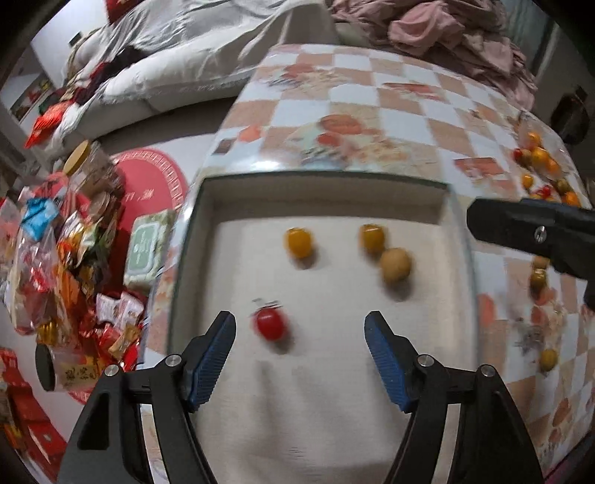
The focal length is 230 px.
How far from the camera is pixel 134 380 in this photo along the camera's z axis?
6.1 cm

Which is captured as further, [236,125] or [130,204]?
[130,204]

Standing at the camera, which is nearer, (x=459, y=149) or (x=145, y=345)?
(x=145, y=345)

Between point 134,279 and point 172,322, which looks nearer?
point 172,322

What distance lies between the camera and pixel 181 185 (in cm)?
46.2

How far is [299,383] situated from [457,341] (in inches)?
4.85

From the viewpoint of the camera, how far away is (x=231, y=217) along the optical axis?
7.56 inches

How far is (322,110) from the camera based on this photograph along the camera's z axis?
0.791 feet

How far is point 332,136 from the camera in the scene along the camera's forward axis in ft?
0.728

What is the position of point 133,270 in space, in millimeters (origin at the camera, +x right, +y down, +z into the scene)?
(-293, 29, 327)

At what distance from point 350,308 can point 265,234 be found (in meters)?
0.087

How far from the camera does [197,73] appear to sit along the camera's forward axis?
0.719 metres

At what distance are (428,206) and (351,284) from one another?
101 mm

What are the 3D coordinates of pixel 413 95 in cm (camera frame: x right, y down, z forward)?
(17.2, -23.9, 25.3)

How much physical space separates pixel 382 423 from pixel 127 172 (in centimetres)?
77.8

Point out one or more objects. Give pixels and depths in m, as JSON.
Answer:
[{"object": "red tomato", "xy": [271, 323], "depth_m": 0.139}, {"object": "tray", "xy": [200, 209], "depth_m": 0.167}]

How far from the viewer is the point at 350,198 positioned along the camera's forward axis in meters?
0.184

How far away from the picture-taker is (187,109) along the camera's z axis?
1115 mm
